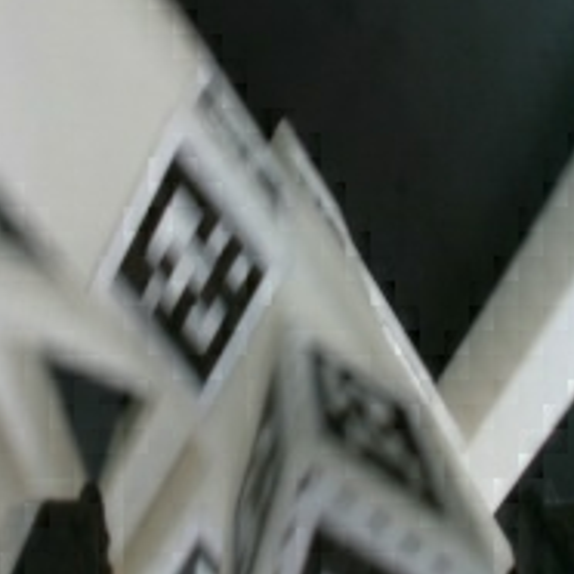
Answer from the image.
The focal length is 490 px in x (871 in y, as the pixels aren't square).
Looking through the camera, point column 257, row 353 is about 3.6 in away.
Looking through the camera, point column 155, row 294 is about 3.5 in away.
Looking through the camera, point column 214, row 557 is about 4.0 in away.
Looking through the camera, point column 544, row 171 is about 7.6 in away.
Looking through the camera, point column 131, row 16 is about 3.1 in away.
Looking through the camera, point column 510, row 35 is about 7.2 in away.
